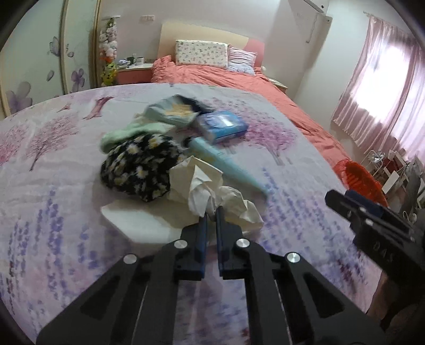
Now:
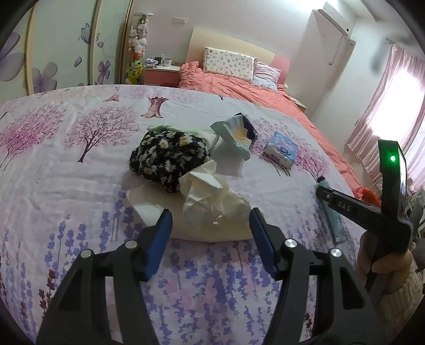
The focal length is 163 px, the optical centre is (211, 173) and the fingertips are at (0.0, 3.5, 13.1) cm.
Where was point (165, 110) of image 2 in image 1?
[106, 108]
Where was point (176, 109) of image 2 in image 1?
[116, 105]
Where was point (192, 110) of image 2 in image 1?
[132, 103]
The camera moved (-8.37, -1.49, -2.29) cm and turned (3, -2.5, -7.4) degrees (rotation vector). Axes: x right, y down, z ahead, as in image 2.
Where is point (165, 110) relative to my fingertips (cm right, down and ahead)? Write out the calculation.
In image 1: (106, 108)
Lens distortion: too large to triangulate
Depth by eye ≈ 27.7 cm
Right of the camera ≈ -8.5 cm
Down from the camera ≈ -11.7 cm
Offset = (right, down, depth) - fingertips = (-8.5, -11.7, 27.7) - (0.0, 3.5, 13.1) = (-8.5, -15.2, 14.6) cm
If I closed now, would that point be between the fingertips? no
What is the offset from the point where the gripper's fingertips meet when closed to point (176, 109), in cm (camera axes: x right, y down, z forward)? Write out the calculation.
In image 1: (116, 105)
Lens distortion: too large to triangulate
Depth by eye ≈ 28.6 cm
Right of the camera ≈ -6.7 cm
Down from the camera ≈ -12.0 cm
Offset = (right, down, depth) - fingertips = (-6.7, -12.0, 28.6) - (0.0, 3.5, 13.1) = (-6.7, -15.5, 15.5) cm
If I closed now, would that point be between the fingertips? no
